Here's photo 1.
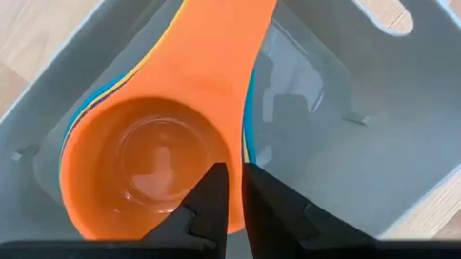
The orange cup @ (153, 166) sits 126 mm from the camera.
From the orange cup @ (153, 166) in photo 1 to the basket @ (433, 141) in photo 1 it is 111 mm.
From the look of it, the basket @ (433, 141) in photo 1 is 126 mm from the camera.
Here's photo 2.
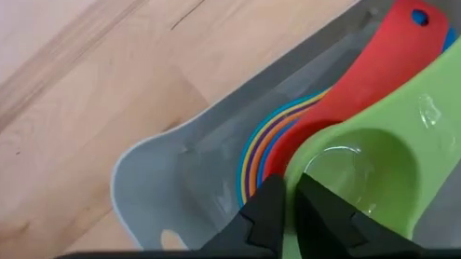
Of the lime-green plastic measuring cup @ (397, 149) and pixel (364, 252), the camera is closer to pixel (364, 252).
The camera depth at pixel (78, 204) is 221 mm.
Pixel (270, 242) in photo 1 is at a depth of 77 mm.
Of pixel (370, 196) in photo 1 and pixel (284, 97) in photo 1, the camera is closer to pixel (370, 196) in photo 1.
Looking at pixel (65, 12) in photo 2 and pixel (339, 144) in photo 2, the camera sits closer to pixel (339, 144) in photo 2.
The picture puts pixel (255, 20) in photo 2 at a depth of 209 mm.
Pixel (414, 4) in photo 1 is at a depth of 108 mm.
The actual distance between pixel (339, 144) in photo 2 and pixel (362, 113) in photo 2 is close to 16 mm.
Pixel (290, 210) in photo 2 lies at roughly 96 mm from the camera.
